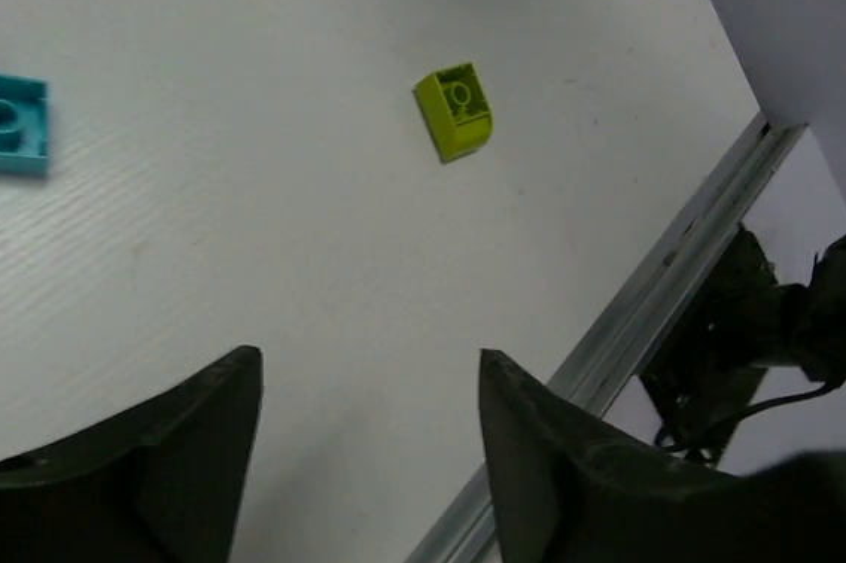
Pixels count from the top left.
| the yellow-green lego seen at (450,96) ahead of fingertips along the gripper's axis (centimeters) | 22 |
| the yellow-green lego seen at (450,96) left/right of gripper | right |
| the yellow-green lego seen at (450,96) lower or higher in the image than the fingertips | higher |
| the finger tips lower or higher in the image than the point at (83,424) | higher |
